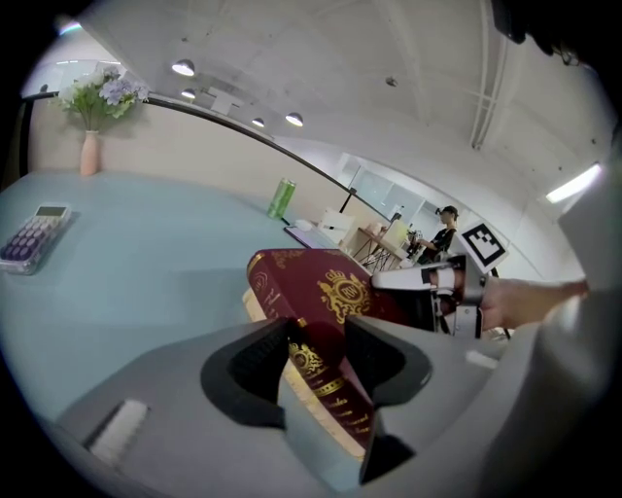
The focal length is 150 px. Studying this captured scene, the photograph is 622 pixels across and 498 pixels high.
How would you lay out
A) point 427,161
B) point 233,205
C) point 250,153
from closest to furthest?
point 233,205 < point 250,153 < point 427,161

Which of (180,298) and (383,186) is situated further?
(383,186)

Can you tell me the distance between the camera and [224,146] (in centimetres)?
44.1

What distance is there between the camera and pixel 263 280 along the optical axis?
0.424 ft

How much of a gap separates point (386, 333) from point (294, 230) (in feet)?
1.470

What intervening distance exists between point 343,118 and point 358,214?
378.6 centimetres

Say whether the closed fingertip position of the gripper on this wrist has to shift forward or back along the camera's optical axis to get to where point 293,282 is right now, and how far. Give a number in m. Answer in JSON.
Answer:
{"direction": "forward", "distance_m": 0.025}

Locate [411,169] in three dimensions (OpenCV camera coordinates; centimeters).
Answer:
(213.8, -163.4, 256.6)

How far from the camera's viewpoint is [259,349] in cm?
7.4

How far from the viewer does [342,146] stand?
137.07 inches

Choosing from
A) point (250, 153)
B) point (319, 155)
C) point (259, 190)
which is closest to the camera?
point (250, 153)

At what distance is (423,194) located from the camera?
3.576 meters

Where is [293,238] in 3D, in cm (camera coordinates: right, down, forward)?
(-5.9, -2.2, 45.0)

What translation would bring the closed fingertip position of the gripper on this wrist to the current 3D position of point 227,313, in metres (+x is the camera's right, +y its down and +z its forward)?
(-0.112, 0.031, 0.047)

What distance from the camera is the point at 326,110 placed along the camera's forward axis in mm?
3529

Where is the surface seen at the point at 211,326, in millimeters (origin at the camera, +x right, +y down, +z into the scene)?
(-113, 91, 133)

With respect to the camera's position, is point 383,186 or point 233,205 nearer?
point 233,205

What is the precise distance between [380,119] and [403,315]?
14.432 ft

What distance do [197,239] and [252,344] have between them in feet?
0.834

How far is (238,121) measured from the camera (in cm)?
454.3

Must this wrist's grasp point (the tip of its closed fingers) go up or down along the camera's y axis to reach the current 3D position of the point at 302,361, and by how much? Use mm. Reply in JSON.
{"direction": "down", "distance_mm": 47}

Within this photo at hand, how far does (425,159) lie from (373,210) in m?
2.296

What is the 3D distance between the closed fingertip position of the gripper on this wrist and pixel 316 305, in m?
0.020

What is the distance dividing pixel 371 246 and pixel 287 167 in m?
1.383

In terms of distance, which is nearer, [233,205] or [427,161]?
[233,205]

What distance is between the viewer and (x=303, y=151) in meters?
4.683

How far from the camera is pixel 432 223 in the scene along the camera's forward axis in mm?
3887
